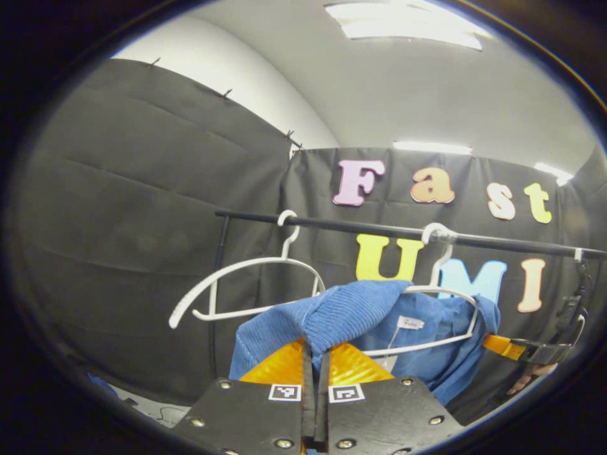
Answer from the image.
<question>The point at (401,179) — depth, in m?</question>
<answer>1.101 m</answer>
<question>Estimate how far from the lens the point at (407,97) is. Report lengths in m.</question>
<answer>1.726 m</answer>
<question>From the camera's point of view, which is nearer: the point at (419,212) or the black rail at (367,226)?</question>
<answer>the black rail at (367,226)</answer>
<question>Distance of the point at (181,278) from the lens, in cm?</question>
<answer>82.8 cm</answer>
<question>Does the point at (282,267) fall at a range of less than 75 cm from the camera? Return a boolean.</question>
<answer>false</answer>
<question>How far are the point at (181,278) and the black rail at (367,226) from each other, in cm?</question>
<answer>90.7 cm</answer>
